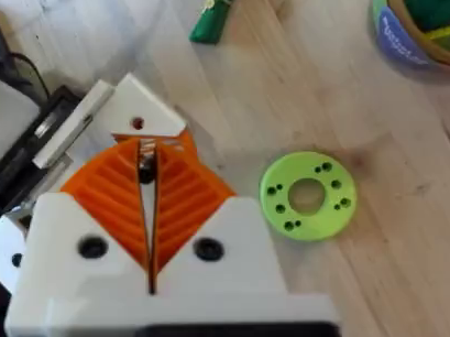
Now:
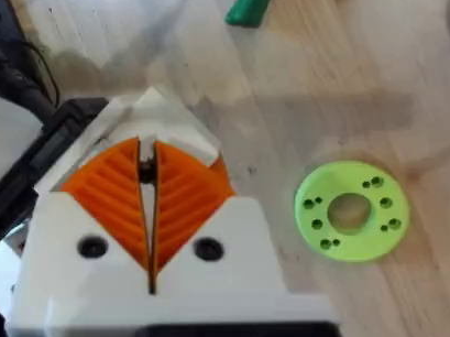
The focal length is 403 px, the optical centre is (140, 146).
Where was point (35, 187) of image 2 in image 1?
[34, 159]
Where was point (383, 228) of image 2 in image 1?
[336, 207]
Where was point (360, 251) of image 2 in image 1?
[318, 230]
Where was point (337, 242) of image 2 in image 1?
[298, 224]
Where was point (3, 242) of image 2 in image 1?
[5, 217]
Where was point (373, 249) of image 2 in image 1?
[329, 227]
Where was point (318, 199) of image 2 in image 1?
[279, 186]
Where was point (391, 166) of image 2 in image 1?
[338, 154]
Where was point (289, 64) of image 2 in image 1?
[246, 72]
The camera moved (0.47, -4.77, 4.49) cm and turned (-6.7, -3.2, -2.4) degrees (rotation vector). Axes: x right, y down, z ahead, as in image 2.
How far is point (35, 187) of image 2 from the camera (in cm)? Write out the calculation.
In image 1: (34, 159)
Lens distortion: small
With the camera's turn undone = (34, 159) rotated by (6.7, 3.2, 2.4) degrees = (58, 108)
Disparity in y = 108 - 187 = -79 px
Pixels from centre = 108 - 146 = -38 px
Depth = (focal length * move down - pixels from centre * move ahead) / disparity = (403 * (-4.77) - (-38) * 4.49) / (-79) = (-1922.31 - (-170.62)) / (-79) = -1751.69 / (-79) = 22.2 cm
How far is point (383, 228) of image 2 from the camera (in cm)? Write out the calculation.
In image 1: (336, 207)
Lens distortion: small
With the camera's turn undone = (336, 207) rotated by (6.7, 3.2, 2.4) degrees = (360, 169)
Disparity in y = 169 - 228 = -59 px
Pixels from centre = 169 - 146 = 23 px
Depth = (focal length * move down - pixels from centre * move ahead) / disparity = (403 * (-4.77) - 23 * 4.49) / (-59) = (-1922.31 - 103.27) / (-59) = -2025.58 / (-59) = 34.3 cm
